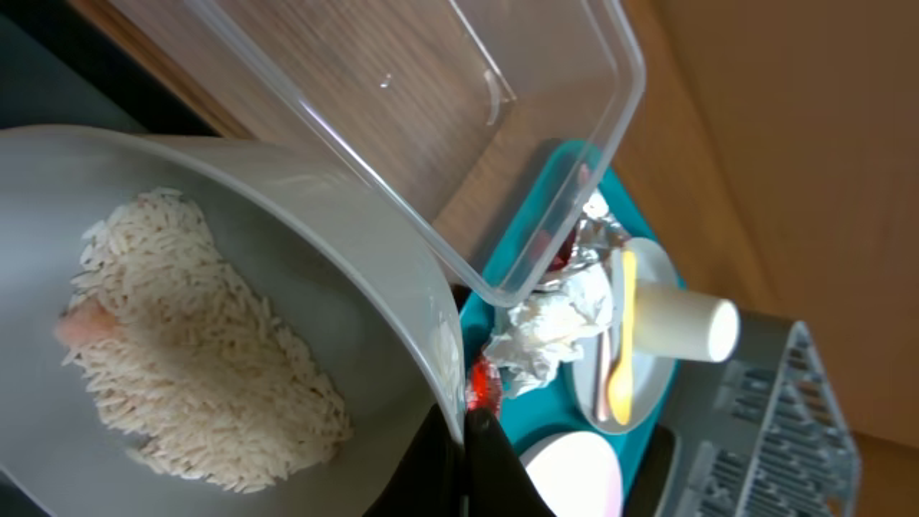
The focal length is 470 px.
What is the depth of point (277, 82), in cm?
15.2
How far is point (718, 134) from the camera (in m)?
0.55
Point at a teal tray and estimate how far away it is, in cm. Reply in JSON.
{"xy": [540, 414], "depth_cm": 39.5}
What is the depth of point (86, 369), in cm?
11.3
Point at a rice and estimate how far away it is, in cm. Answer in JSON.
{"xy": [206, 379], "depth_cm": 12.6}
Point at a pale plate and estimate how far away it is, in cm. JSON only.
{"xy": [652, 366], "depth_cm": 49.6}
